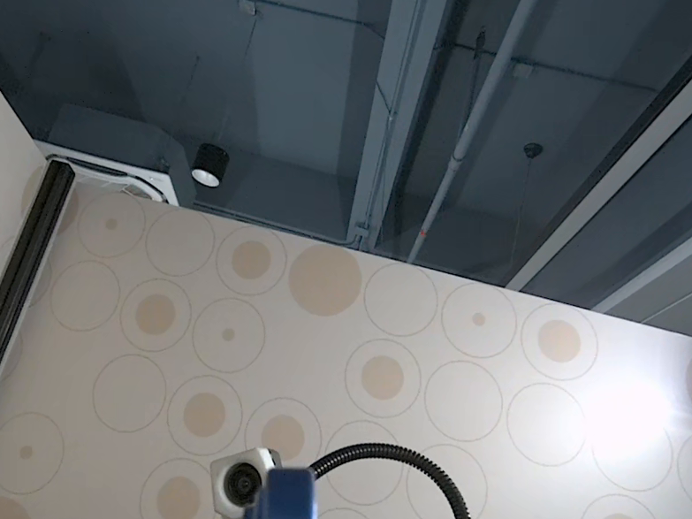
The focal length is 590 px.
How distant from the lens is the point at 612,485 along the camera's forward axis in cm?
79.0

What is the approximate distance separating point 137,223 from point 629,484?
2.500 feet

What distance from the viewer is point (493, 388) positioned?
2.696ft

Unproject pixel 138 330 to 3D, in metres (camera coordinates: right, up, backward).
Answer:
(-0.300, -0.096, -0.818)

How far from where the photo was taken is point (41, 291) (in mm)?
829

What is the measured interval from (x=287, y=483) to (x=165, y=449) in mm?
745

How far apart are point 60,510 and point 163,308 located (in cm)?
29.1

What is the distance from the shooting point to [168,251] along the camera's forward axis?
866mm

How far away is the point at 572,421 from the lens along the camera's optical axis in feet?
2.677

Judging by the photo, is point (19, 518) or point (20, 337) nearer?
point (19, 518)

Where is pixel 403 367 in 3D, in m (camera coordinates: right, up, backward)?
(0.074, -0.142, -0.822)

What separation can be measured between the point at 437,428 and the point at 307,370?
0.189 meters

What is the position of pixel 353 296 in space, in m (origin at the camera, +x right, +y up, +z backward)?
(0.005, -0.053, -0.855)

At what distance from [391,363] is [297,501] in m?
0.750

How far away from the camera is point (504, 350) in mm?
843

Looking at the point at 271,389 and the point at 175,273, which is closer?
the point at 271,389

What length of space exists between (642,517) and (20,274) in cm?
89.6

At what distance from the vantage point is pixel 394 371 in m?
0.818

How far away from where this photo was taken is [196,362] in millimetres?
806

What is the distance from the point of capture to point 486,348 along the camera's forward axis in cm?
84.2
